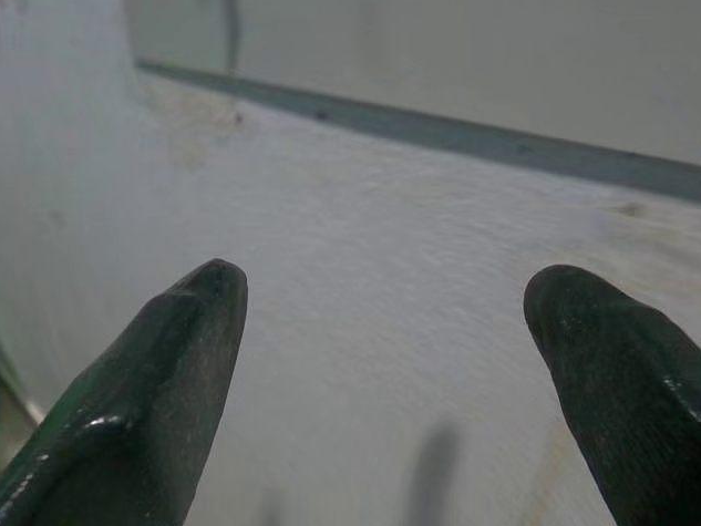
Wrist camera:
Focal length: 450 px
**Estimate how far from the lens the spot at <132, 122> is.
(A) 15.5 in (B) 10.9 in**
B

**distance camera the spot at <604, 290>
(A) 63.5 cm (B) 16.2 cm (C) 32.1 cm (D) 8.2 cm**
D

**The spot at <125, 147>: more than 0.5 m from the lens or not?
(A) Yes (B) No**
B

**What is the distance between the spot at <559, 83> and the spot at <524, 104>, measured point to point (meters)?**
0.011 m

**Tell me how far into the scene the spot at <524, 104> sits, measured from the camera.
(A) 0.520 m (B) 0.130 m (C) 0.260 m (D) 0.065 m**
B

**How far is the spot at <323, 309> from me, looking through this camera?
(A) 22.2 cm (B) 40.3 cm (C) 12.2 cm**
A

